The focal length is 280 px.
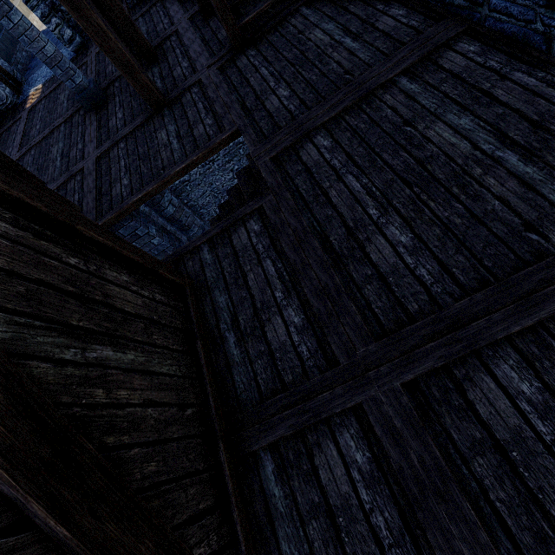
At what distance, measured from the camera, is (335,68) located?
384 centimetres

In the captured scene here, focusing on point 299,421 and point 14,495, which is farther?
point 299,421

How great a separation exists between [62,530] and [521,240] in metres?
3.19

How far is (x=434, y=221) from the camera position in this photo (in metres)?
2.47

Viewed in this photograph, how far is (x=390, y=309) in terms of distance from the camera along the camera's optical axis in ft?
7.63

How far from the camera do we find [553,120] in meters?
2.40

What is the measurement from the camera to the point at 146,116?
5523mm

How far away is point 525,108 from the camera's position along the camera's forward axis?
2.54 metres

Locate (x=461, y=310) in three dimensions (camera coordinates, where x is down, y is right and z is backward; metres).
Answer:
(0.24, 1.39, -2.09)

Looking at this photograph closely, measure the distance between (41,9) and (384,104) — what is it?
11.7 meters

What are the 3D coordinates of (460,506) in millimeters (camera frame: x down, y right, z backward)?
(1385, 1108, -1676)

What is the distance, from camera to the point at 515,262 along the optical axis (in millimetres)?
2102

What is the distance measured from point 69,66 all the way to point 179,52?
2481 mm

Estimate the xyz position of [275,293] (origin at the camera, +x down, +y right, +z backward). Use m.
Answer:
(0.16, -0.02, -2.82)

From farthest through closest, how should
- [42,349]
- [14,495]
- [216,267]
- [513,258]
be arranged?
[216,267], [513,258], [42,349], [14,495]

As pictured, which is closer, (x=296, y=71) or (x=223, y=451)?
(x=223, y=451)

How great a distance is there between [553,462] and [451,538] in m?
0.74

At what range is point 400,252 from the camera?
2.48 meters

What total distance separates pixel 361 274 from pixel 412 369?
89 cm

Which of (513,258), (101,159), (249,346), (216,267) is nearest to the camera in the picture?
(513,258)

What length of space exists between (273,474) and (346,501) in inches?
22.2

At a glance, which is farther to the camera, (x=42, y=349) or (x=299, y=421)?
(x=299, y=421)

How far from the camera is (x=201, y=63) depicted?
5.48 meters
